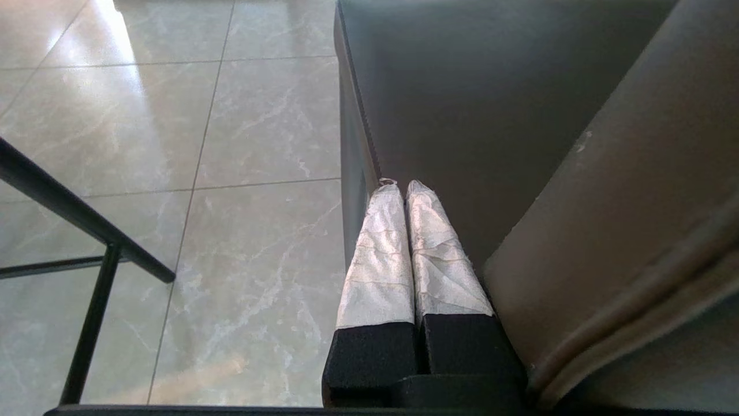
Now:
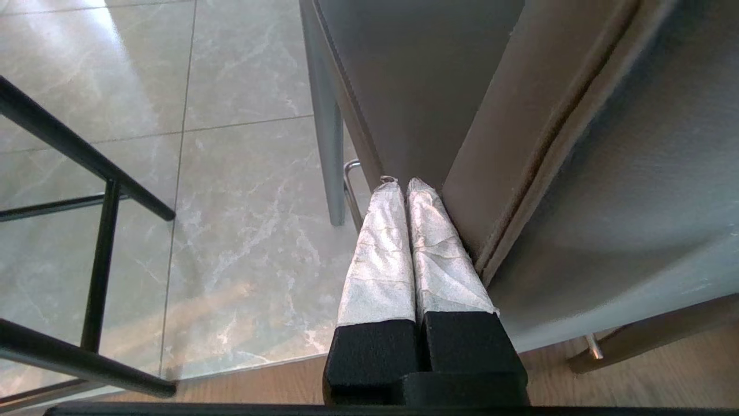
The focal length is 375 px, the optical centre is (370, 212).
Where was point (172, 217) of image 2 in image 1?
[171, 279]
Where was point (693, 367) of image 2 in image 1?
out of view
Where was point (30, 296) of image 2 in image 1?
[10, 360]
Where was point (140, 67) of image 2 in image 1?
[159, 123]
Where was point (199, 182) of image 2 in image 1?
[203, 243]
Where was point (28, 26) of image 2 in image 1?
[61, 80]
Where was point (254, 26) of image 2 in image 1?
[274, 88]
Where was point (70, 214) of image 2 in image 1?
[69, 269]
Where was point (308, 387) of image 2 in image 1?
out of view
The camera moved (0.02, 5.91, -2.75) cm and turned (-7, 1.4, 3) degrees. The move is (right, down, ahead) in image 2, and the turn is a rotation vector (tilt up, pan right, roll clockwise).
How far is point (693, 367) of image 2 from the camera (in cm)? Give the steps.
In image 1: out of view, so can't triangulate
Estimated depth ≈ 70.3 cm
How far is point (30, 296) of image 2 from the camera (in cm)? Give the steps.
In image 1: (10, 360)
Lens distortion: small
Corrected for the turn = (10, 360) rotated by (7, -1.4, -3) degrees = (15, 330)
Disparity in y = 330 - 296 = 34 px
Pixels from centre = 330 - 212 = 118 px
Depth = (focal length · move down - pixels from centre · move ahead) / disparity = (375 · 5.91 - 118 · (-2.75)) / 34 = (2216.25 - (-324.5)) / 34 = 2540.75 / 34 = 74.7 cm
